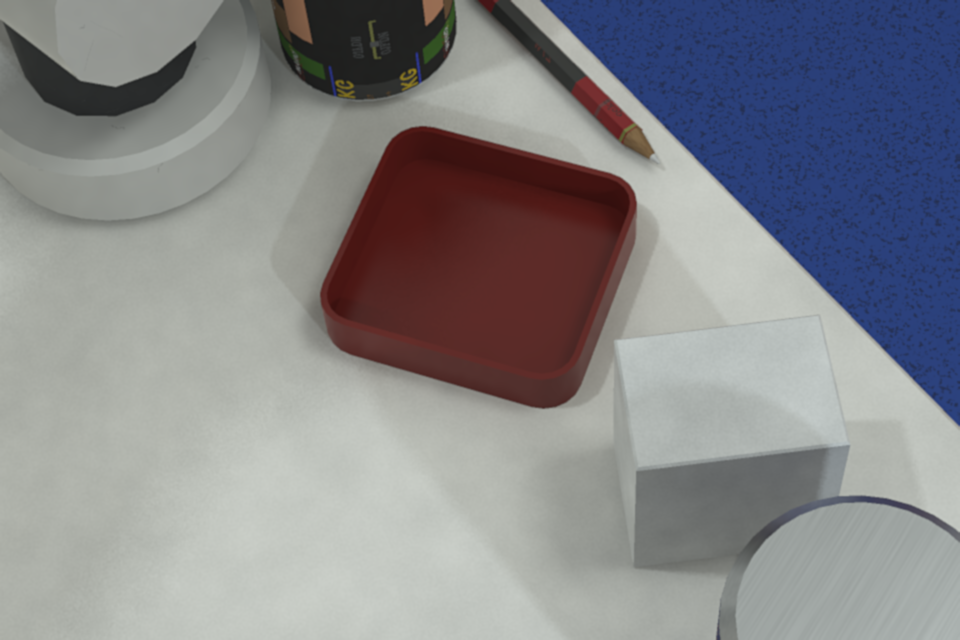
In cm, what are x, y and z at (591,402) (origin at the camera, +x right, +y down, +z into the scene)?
(3.7, 2.7, 66.5)

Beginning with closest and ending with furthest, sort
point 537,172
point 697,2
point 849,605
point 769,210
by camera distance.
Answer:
point 849,605 < point 537,172 < point 769,210 < point 697,2

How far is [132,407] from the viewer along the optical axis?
2.209ft

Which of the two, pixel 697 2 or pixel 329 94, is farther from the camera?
pixel 697 2

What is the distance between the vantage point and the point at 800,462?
1.907 feet

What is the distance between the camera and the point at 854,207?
1466mm

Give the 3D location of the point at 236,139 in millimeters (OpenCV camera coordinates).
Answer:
(-86, -64, 708)

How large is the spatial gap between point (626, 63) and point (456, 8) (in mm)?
805

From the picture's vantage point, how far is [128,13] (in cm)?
63.3

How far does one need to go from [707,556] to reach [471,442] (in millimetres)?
87

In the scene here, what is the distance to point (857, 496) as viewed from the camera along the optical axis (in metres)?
0.524

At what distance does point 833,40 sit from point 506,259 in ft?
3.004

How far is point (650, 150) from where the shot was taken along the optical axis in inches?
27.87

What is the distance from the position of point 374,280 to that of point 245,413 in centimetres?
6.5

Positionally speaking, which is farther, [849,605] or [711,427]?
[711,427]

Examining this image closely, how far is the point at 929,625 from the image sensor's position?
0.501 m

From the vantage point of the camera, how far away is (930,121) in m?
1.502
